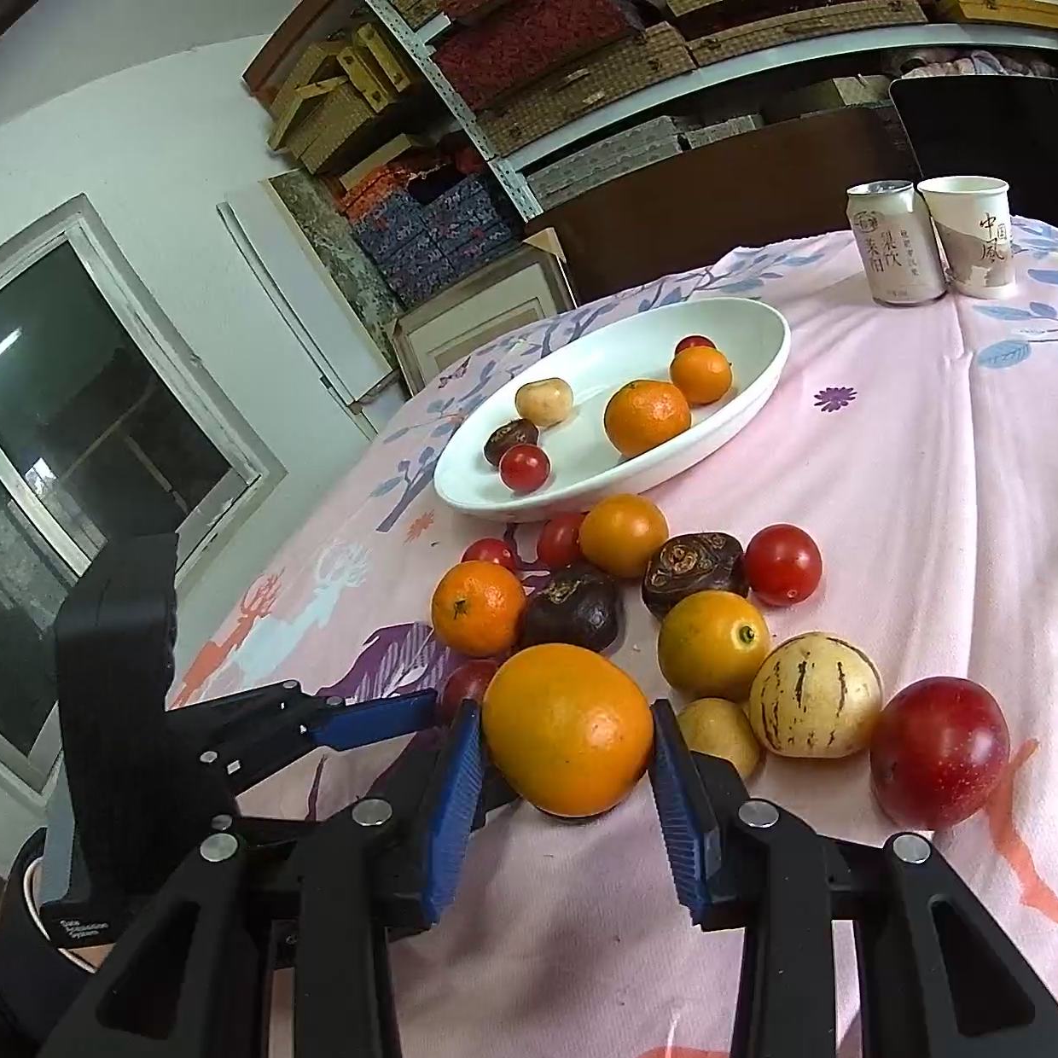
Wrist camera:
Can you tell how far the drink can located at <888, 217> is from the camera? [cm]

24.2 centimeters

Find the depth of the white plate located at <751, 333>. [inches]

12.2 inches

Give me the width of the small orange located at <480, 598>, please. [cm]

4.1 centimeters

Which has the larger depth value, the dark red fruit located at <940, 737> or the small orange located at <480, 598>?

The small orange

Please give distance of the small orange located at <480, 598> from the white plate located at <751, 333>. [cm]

25.2 centimeters

